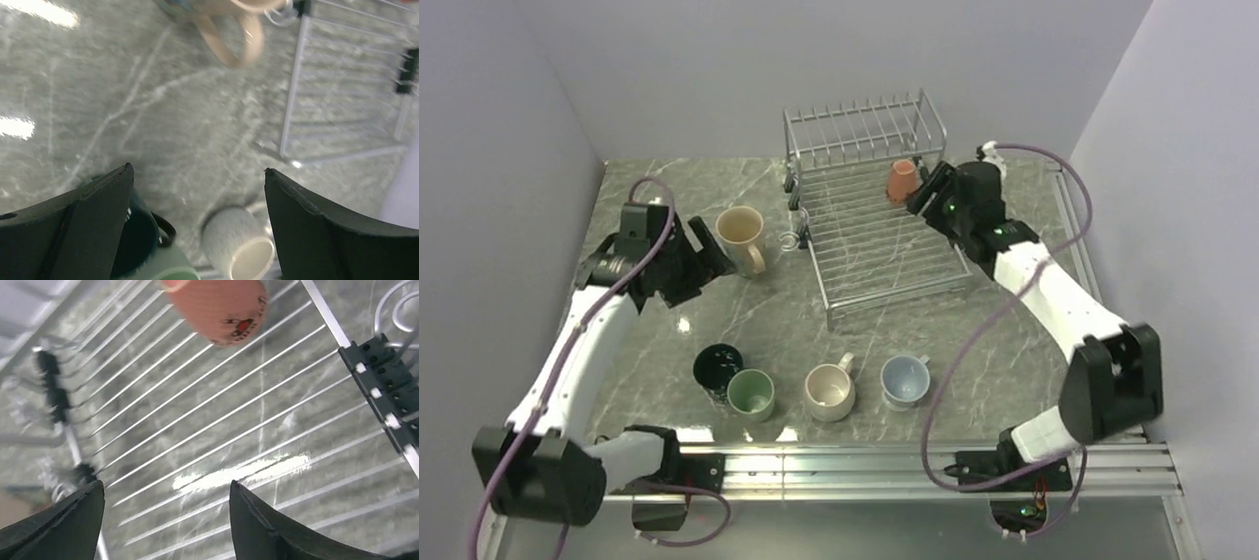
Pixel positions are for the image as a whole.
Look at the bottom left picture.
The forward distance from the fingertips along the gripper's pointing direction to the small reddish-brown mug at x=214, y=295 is 161 mm.
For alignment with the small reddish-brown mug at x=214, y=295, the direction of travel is right.
